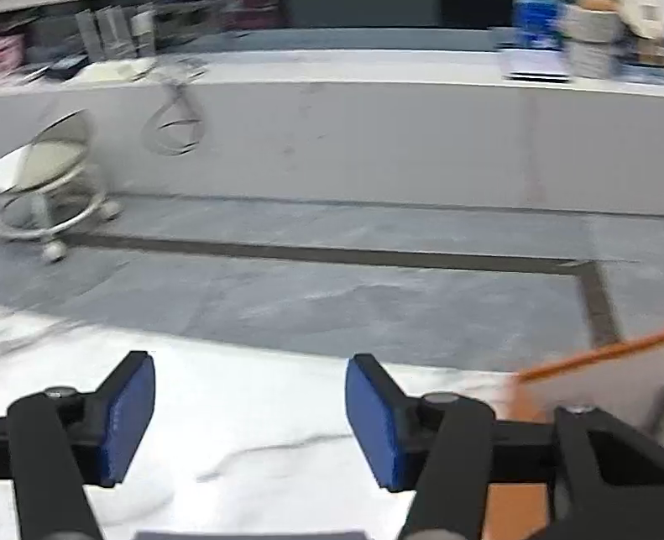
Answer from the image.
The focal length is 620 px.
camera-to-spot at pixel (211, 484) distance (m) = 0.4
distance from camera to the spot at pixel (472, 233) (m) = 1.4
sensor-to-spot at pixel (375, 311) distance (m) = 1.2
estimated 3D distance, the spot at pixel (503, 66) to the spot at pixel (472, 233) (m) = 0.4
